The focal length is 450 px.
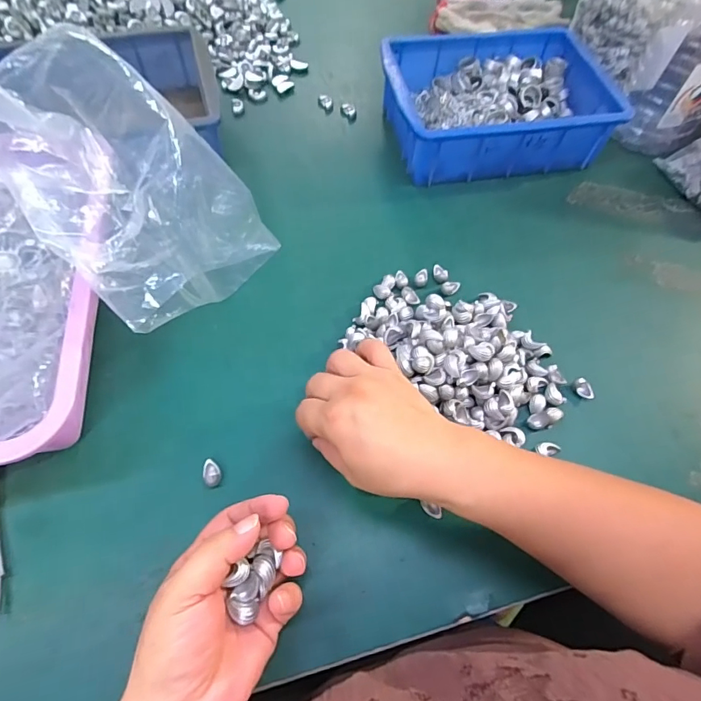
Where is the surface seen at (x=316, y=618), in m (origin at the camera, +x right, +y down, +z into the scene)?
(-0.023, 0.178, 0.296)

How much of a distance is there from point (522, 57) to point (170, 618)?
0.657 m

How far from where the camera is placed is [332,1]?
0.682 m

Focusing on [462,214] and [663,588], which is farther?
[462,214]

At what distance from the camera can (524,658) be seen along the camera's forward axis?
0.227 m

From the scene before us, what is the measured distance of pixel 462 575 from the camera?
31.4cm

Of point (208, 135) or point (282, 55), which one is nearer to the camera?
point (208, 135)

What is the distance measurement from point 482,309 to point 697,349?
201mm

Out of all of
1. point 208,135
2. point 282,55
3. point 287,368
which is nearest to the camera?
point 287,368

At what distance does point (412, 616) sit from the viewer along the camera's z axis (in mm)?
300

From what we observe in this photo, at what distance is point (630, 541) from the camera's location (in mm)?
247

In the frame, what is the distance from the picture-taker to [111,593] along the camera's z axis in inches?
11.51

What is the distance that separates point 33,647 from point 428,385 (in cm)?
31.3

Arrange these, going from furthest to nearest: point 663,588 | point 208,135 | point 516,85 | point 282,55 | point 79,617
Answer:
point 282,55 → point 516,85 → point 208,135 → point 79,617 → point 663,588

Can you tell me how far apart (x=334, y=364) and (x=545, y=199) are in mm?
343

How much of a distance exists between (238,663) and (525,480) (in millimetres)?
188

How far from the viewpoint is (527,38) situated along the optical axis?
540 millimetres

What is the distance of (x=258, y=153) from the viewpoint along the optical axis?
0.509 meters

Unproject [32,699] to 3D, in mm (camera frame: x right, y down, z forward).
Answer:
(-191, 209, 267)

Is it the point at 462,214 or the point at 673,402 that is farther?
the point at 462,214

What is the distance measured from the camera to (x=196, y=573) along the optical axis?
0.765 feet

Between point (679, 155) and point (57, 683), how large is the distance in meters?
0.741

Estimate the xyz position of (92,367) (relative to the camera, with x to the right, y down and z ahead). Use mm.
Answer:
(-214, 14, 371)
